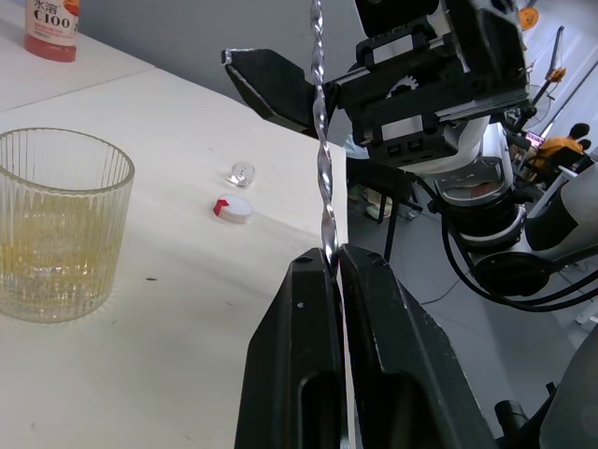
> A person faces the camera. To push the white cap at (231, 208) toward the juice bottle at (50, 19), which way should they slide it, their left or right?
A) right
B) left
A
> If the white cap at (231, 208) and the juice bottle at (50, 19) were packed into a tray keeping their left-to-right order from the photo, which end would the juice bottle at (50, 19) go in, left or right?
A) left
B) right
A
